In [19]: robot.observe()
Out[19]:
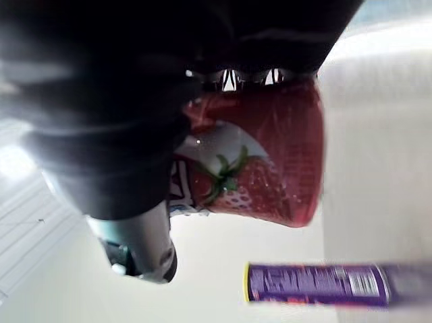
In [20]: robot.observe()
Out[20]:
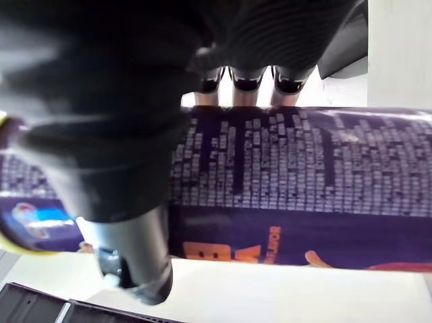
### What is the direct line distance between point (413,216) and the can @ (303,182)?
1.6 inches

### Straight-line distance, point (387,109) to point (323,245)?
Straight line: 2.7 inches.

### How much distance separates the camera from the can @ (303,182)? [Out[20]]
The can @ (303,182) sits about 3.0 inches away.

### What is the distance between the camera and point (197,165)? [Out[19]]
Its depth is about 3.6 inches.

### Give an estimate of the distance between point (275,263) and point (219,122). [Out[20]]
Best guess: 2.6 inches.

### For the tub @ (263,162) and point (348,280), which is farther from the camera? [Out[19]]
It's point (348,280).

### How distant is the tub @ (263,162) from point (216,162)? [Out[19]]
0.8 inches

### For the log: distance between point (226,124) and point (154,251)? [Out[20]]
Close to 2.3 inches.

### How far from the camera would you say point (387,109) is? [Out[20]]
About 3.6 inches from the camera.

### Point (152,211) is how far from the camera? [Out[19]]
Close to 2.8 inches.

